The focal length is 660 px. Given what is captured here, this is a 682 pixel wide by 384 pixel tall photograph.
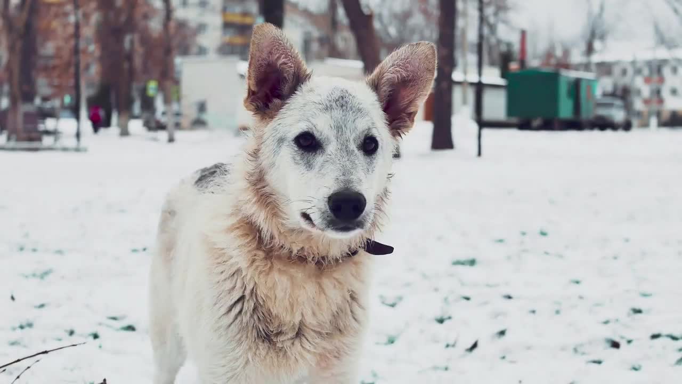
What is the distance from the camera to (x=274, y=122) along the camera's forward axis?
3.36m

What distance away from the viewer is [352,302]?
322 centimetres

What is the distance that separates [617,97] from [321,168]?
56.6m

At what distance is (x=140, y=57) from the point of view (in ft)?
183

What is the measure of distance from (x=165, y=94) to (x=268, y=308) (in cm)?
2893

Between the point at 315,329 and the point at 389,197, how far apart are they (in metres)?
0.88

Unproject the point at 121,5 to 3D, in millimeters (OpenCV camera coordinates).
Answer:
(-11799, -10026, 35312)

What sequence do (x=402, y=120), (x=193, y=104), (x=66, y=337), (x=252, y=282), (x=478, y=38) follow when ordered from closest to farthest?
1. (x=252, y=282)
2. (x=402, y=120)
3. (x=66, y=337)
4. (x=478, y=38)
5. (x=193, y=104)

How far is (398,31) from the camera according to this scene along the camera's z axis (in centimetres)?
6244

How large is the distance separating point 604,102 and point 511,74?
6.27m

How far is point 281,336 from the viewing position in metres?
2.97

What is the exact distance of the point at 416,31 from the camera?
63.4 metres

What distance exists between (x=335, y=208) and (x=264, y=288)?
53 centimetres

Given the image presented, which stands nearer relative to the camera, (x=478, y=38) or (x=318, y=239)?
(x=318, y=239)

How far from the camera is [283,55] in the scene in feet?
10.8

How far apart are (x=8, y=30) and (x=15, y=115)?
3.14 m

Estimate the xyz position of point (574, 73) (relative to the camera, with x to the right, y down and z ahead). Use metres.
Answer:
(15.80, -8.04, 44.59)

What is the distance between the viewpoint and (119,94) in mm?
35875

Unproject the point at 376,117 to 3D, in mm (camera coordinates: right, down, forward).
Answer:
(183, -387, 3404)

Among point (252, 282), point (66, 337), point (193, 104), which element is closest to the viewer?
point (252, 282)

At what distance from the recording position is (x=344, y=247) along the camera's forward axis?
3.31 m

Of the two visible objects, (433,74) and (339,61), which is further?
(339,61)
